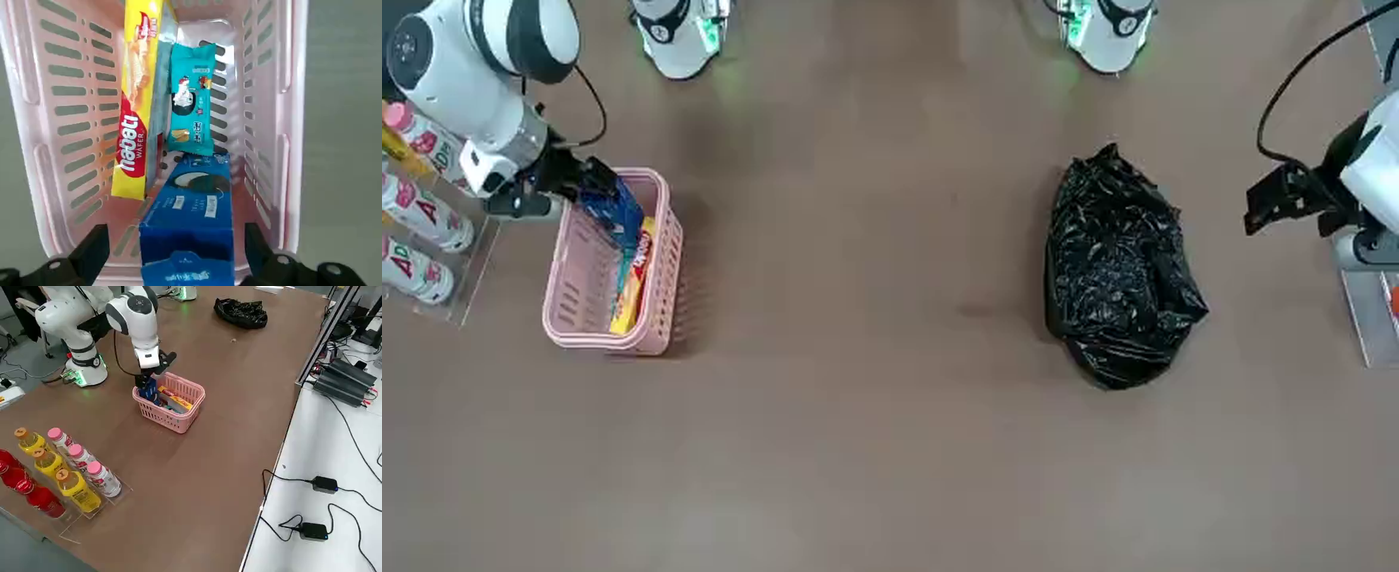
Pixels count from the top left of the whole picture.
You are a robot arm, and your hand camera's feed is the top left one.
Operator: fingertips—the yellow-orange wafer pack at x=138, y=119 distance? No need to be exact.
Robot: 0.10 m
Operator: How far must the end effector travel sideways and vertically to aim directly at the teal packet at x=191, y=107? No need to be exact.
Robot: Right by 0.01 m and up by 0.08 m
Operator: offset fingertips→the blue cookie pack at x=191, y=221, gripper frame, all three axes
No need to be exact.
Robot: Right by 0.01 m, up by 0.01 m and back by 0.01 m
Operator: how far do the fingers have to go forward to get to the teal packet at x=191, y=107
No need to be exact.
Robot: 0.12 m
